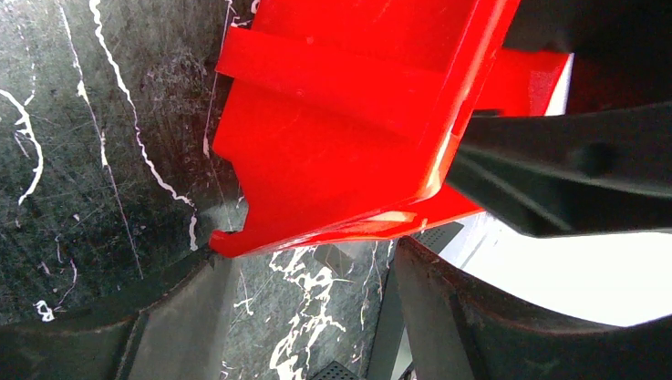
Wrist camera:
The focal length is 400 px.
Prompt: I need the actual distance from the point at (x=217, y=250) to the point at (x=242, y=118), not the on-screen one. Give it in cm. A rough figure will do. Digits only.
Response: 4

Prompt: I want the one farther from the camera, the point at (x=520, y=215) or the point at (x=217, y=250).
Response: point at (x=520, y=215)

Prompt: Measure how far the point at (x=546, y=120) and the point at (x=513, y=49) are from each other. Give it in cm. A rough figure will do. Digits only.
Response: 8

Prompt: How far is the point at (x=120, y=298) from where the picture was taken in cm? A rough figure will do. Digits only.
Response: 8

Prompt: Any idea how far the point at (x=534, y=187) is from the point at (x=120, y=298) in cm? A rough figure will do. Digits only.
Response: 12

